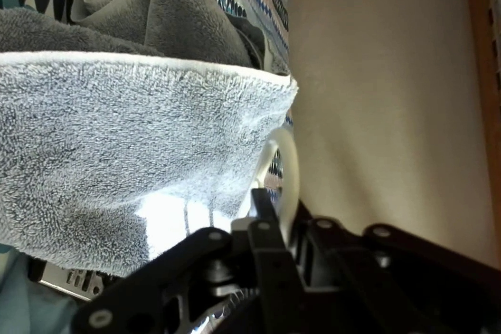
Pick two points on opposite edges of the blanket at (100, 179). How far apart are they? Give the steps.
True size ≈ 15.4 cm
Endpoints: (91, 270), (113, 53)
Size in the image = √((113 − 91)² + (270 − 53)²) = 218 px
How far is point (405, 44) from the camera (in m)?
1.455
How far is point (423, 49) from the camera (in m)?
1.421
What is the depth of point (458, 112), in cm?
134.5
